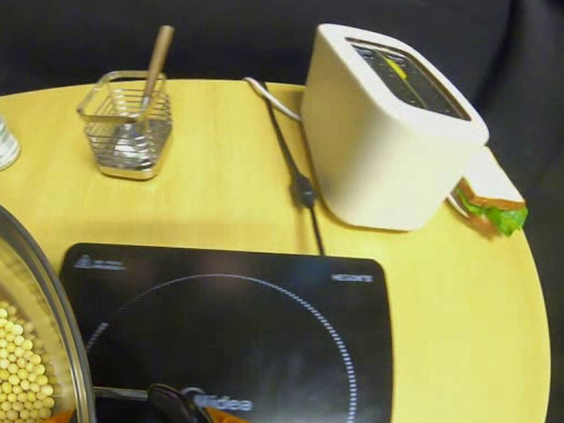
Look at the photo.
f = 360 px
[request] Is the black induction cooktop located at (x=268, y=328) in front of the wooden-handled utensil located at (x=158, y=62), as seen from the camera?
[reply] yep
[request] distance from camera to the spot at pixel (x=268, y=284) in cm? Digits only.
[reply] 27.1
[request] How far from the camera would you say the white toaster located at (x=383, y=130) is in cm? Digits only.
[reply] 27.4
